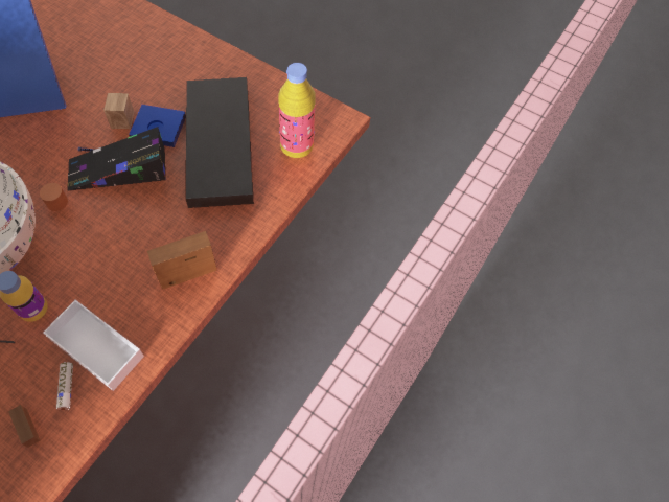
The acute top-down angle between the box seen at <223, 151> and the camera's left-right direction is 84°.
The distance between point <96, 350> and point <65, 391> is 2.9in.
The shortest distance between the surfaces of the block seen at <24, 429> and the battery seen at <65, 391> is 1.5in.
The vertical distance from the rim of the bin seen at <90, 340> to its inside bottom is 1.1in.
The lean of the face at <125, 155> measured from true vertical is 70°.
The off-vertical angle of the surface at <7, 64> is 21°.
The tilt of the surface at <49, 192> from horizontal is 0°.
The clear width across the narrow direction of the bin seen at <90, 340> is 2.4in.
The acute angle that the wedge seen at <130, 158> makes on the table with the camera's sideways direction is 9°.
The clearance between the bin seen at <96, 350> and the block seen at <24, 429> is 3.6in.
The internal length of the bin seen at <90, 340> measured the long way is 5.0in.
